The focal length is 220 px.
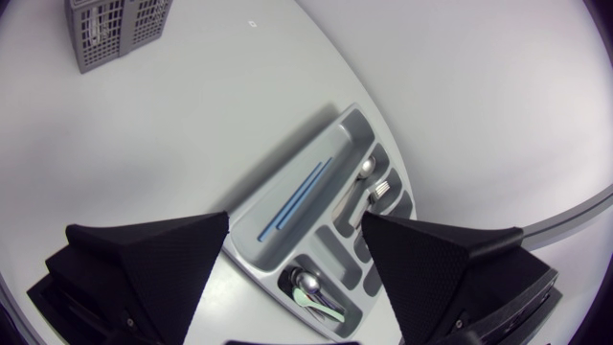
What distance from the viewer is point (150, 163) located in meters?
0.211

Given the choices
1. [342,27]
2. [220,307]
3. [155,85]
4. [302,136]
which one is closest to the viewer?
[220,307]

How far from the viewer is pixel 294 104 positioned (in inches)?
15.36

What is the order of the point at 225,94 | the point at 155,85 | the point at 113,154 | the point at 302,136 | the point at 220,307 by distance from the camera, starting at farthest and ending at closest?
the point at 302,136 > the point at 225,94 > the point at 155,85 > the point at 220,307 > the point at 113,154

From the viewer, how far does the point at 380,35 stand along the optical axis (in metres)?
0.510

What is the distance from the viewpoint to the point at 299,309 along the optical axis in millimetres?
233

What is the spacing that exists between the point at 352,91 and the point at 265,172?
0.369 m

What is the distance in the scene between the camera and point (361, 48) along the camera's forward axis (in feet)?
1.846

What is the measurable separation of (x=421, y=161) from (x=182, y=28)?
2.463ft

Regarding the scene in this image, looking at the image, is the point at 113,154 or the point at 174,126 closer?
the point at 113,154

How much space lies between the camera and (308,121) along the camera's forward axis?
400 mm

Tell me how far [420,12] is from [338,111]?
1.208ft

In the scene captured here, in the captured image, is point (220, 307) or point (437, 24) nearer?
point (220, 307)

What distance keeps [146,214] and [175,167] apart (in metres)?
0.067

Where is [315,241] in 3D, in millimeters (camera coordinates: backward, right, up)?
(-304, 26, -117)

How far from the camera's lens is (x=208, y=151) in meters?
0.262

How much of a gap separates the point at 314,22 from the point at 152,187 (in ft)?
2.101

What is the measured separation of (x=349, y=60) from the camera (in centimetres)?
60.8

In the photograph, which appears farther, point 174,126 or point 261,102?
point 261,102

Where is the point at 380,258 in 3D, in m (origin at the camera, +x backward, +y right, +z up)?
(-0.081, 0.035, -0.041)

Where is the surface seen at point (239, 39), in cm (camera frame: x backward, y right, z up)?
(-35.6, -10.9, 23.0)

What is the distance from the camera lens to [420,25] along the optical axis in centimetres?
42.9

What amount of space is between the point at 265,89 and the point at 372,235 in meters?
0.321
